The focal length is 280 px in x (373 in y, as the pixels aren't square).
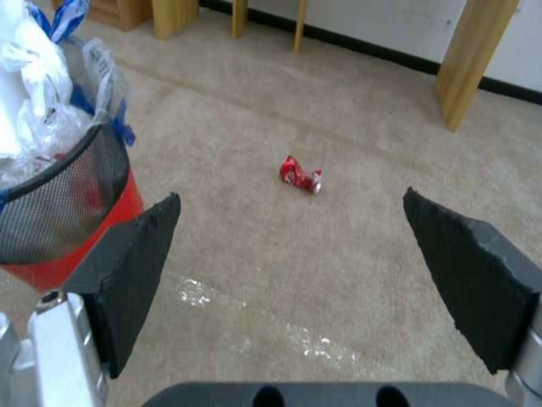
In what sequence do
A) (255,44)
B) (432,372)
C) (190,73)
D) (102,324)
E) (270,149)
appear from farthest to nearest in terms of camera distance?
(255,44), (190,73), (270,149), (432,372), (102,324)

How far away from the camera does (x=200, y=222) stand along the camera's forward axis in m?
0.694

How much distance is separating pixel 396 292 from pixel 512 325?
62.5 cm

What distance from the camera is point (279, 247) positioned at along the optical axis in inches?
26.71

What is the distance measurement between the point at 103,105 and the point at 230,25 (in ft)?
4.484

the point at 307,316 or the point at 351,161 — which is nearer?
the point at 307,316

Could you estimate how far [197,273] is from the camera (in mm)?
609

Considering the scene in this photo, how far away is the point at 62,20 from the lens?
1.174 ft

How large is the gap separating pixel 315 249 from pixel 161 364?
1.269 ft

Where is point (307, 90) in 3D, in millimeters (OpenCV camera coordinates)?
(157, -367, 1182)

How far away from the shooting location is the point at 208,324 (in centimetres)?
54.7

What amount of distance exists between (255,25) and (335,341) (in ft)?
4.648

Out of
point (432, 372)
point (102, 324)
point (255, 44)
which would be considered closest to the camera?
point (102, 324)

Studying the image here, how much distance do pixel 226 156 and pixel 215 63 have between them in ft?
1.738

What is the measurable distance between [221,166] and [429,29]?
124.3cm

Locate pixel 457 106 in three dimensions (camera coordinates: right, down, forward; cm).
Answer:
(74.5, -29.5, 109.6)

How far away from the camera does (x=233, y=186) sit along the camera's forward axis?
0.784 meters

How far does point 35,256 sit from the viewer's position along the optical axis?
0.971 feet

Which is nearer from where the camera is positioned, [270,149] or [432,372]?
[432,372]

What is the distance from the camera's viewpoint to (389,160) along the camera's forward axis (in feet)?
3.111

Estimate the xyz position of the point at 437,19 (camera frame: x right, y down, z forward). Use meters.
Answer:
(0.821, -0.687, 1.352)

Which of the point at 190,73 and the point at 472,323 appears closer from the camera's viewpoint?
the point at 472,323

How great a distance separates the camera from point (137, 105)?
962 mm
